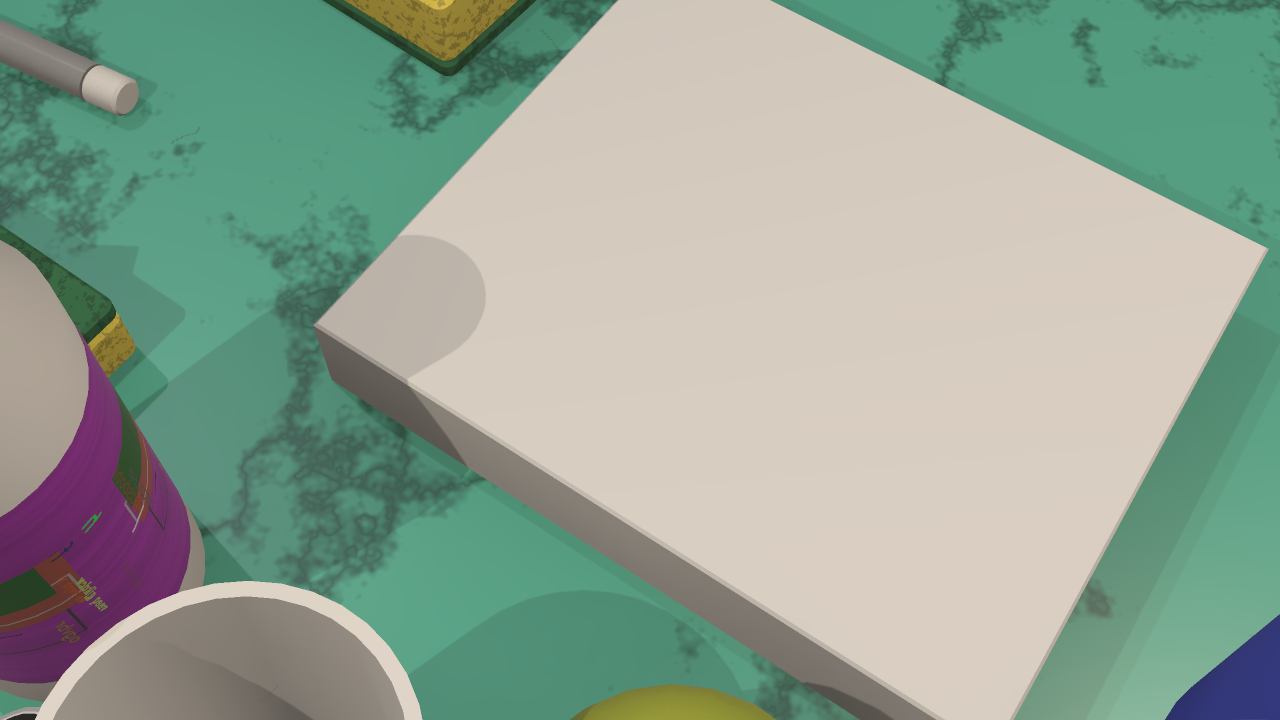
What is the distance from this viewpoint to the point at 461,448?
360 mm

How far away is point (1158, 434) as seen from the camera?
13.61 inches

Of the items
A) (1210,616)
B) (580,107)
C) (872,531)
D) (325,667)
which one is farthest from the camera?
(580,107)

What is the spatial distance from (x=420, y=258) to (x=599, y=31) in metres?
0.092

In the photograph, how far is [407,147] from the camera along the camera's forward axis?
422 millimetres

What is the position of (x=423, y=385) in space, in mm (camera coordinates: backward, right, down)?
(-348, -53, 6)

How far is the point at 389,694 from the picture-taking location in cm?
25.9

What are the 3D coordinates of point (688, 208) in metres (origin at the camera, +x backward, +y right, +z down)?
(-0.376, 0.013, -0.040)

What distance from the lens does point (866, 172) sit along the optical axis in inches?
15.11

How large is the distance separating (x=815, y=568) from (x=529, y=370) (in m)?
0.085

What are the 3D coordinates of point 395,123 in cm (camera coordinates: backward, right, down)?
(-42.6, -7.4, -7.1)

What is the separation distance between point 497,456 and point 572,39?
158 mm

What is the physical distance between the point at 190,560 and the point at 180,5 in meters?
0.197

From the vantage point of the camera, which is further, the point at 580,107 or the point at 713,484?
the point at 580,107

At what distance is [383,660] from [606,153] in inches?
6.92

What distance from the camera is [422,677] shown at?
0.341m

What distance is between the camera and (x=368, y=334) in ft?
1.163

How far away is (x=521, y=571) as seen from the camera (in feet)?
1.167

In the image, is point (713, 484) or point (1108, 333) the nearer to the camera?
point (713, 484)

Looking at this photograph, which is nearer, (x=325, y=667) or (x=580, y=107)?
(x=325, y=667)

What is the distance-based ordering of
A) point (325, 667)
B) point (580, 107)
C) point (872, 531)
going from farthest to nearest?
1. point (580, 107)
2. point (872, 531)
3. point (325, 667)

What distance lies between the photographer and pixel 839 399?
348 mm

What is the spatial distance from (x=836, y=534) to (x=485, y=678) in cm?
9.2
